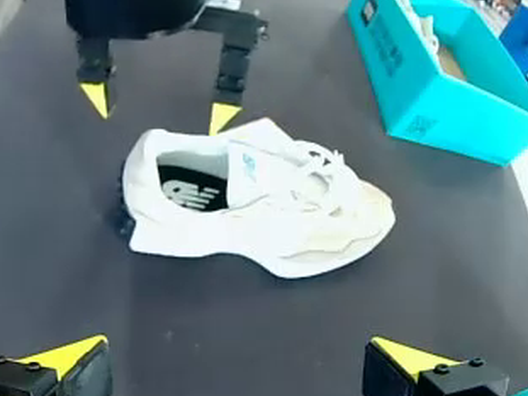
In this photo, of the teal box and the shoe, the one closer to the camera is the shoe.
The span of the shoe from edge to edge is 13 cm.
